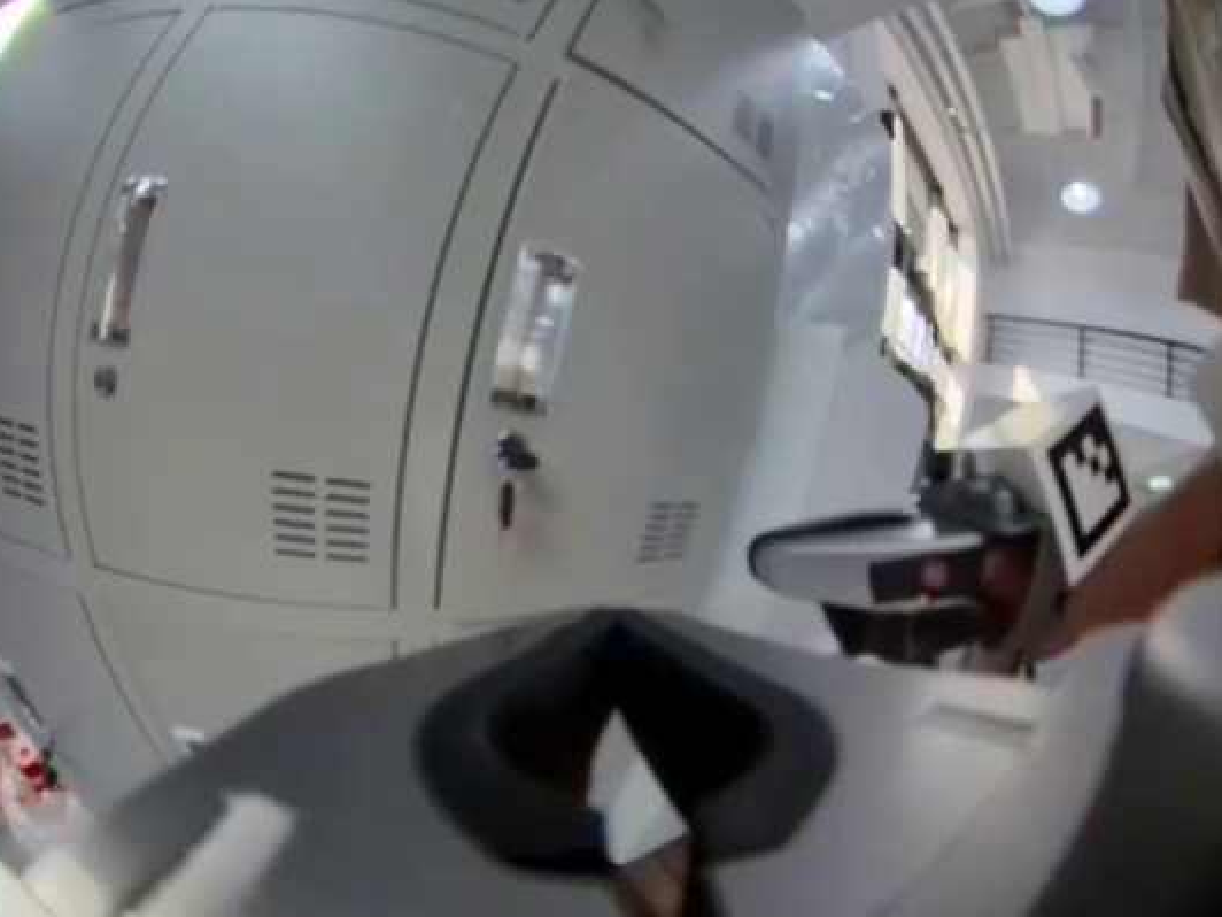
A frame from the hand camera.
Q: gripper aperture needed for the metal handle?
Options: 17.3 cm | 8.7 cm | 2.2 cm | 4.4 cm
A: 4.4 cm
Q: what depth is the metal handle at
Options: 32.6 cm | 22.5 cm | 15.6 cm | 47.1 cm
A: 22.5 cm
